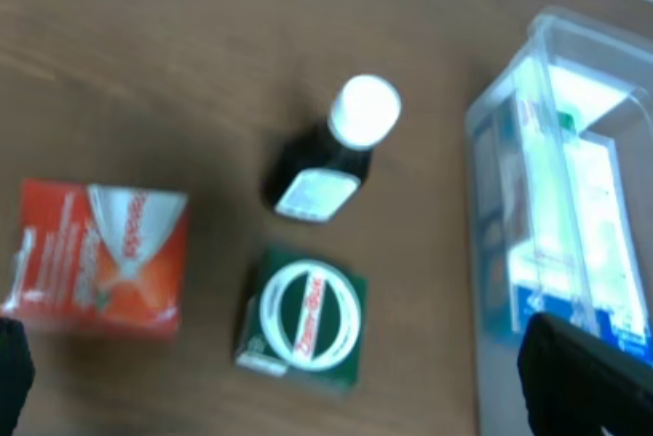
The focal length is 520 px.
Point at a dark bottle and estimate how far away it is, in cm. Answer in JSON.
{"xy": [320, 171], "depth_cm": 27.9}
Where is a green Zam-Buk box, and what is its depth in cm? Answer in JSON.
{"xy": [299, 342], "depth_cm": 26.9}
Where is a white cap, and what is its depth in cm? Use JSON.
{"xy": [366, 104], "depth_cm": 24.9}
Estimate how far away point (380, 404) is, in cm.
29.1
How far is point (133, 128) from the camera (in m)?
0.332
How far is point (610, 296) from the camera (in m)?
0.335
